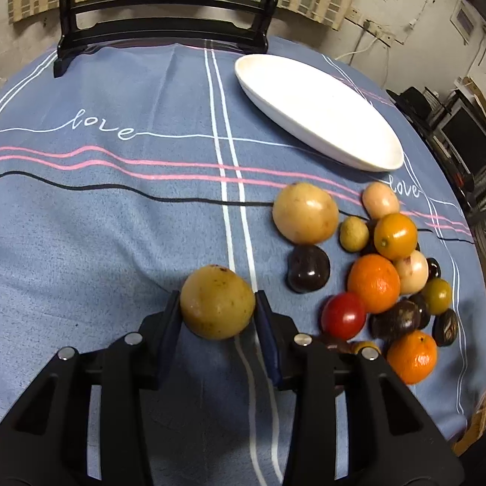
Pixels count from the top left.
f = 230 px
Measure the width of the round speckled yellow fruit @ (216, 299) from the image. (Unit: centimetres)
3.6 cm

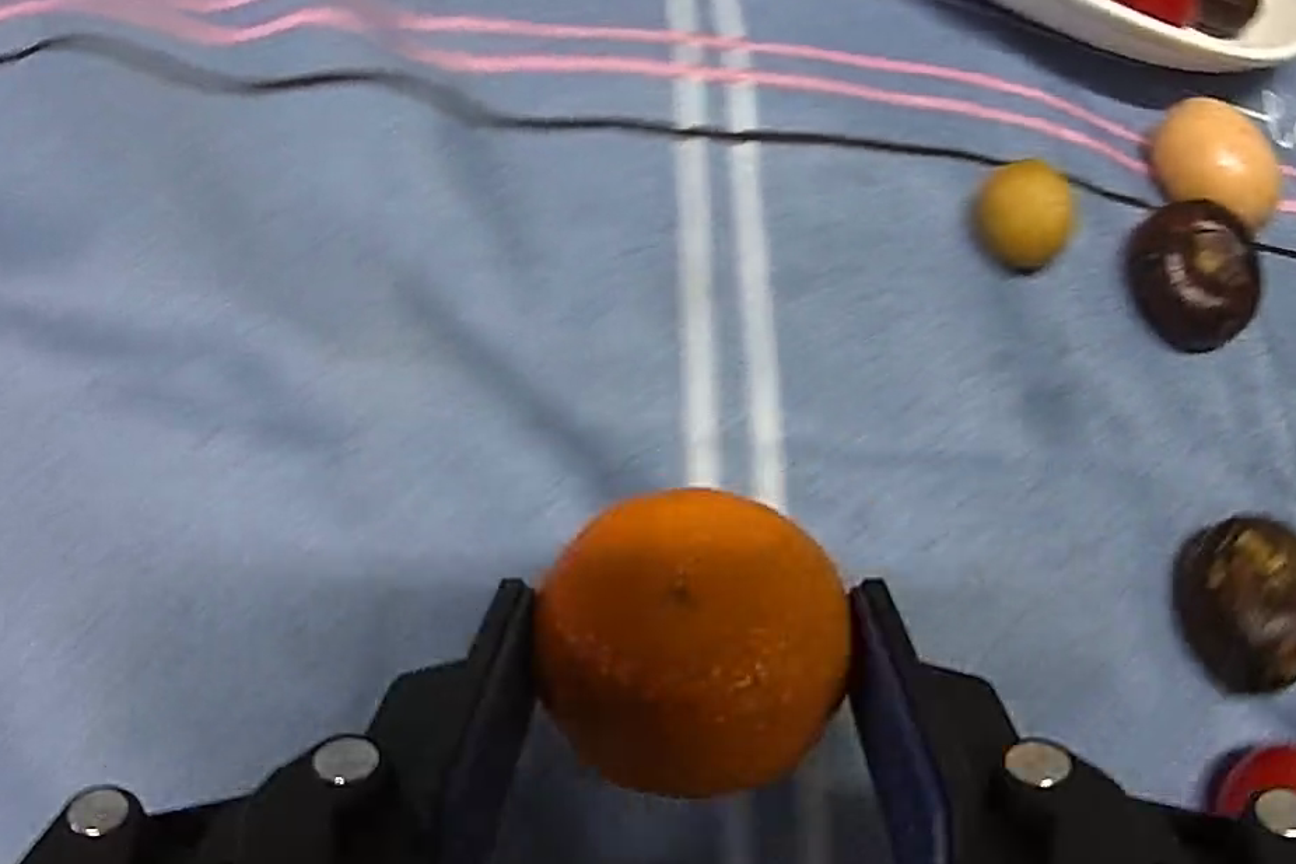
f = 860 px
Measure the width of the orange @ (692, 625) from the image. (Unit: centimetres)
4.1 cm

